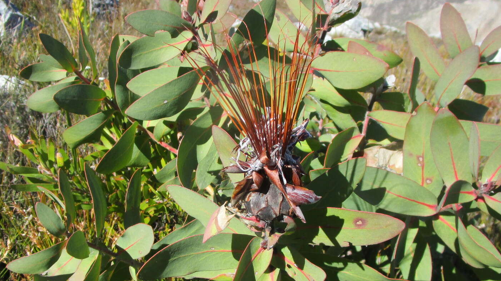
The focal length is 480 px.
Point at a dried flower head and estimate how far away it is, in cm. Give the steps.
Position in the image: (264, 127)
Edges: (259, 47), (273, 241)
Apparent size = √((273 - 259)² + (241 - 47)²) = 195 px
Physical size ≈ 17.9 cm
Depth = focal length · physical size / apparent size = 480 · 17.9 / 195 = 44.1 cm
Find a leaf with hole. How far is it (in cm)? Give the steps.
Position in the image: (346, 227)
Edges: (295, 227), (403, 228)
Apparent size = √((403 - 295)² + (228 - 227)²) = 108 px
Physical size ≈ 11.6 cm
Depth = focal length · physical size / apparent size = 480 · 11.6 / 108 = 51.6 cm
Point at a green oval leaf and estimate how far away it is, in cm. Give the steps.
Position in the image: (194, 256)
Edges: (137, 274), (250, 240)
Apparent size = √((250 - 137)² + (274 - 240)²) = 118 px
Physical size ≈ 12.9 cm
Depth = focal length · physical size / apparent size = 480 · 12.9 / 118 = 52.5 cm
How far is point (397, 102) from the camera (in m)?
0.747
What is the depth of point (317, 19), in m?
0.666
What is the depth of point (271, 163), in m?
0.424
